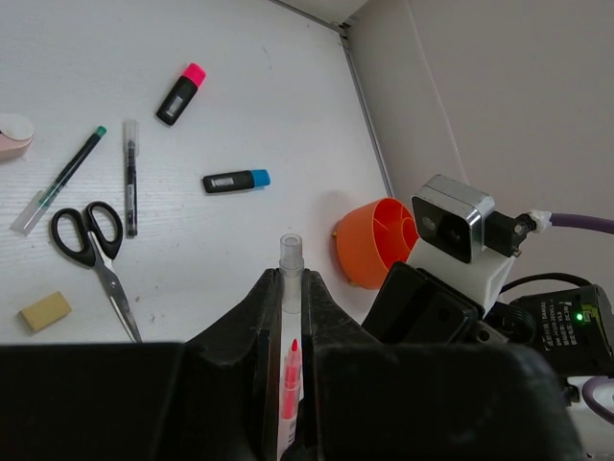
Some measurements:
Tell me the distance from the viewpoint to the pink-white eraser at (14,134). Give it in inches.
13.1 in
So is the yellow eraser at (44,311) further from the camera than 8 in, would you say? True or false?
True
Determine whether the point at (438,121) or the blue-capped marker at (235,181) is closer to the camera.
The blue-capped marker at (235,181)
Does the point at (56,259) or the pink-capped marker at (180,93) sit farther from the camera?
The pink-capped marker at (180,93)
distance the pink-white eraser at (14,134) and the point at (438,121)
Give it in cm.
72.9 cm
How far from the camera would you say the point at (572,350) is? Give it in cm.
22.7 cm
